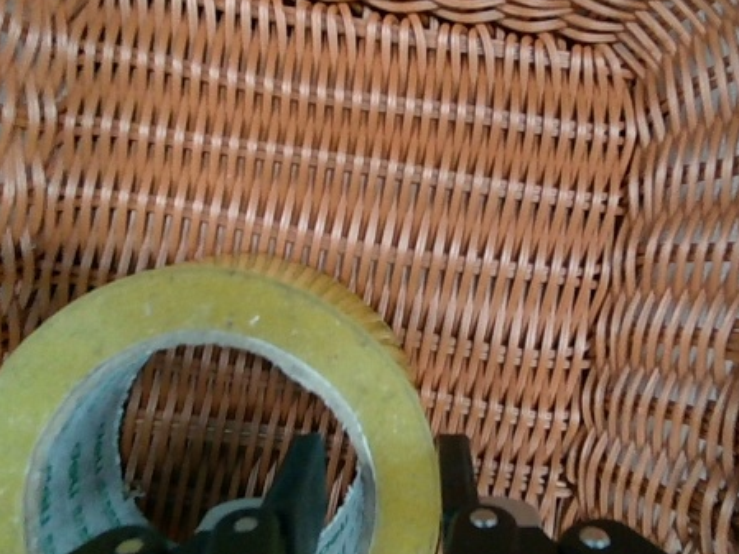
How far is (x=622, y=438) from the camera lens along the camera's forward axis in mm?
176

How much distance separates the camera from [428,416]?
199 millimetres

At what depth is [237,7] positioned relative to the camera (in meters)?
0.193

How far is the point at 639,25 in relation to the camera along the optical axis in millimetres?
176

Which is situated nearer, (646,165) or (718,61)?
(718,61)

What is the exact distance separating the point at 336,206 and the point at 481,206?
0.147 feet

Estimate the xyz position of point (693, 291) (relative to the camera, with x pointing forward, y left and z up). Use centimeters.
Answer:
(16.2, -8.6, -0.4)

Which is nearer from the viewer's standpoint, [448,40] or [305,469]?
[305,469]

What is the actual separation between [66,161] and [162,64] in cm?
4.1

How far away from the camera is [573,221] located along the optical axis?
0.635 feet

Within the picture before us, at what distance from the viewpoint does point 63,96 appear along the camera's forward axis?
19.6 centimetres

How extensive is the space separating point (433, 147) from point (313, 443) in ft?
0.308

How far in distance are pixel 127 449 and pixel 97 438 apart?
2.3 cm

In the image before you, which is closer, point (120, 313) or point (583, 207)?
point (120, 313)

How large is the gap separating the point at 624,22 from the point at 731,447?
0.120 meters

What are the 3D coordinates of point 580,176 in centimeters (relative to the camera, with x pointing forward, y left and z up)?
(19.3, -6.6, 3.1)

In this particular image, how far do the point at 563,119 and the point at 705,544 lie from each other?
0.401 feet

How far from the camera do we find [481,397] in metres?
0.197

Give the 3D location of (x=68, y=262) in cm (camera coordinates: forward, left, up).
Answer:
(19.8, 9.0, 0.5)

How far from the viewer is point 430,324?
0.197 metres

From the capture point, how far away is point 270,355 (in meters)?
0.146
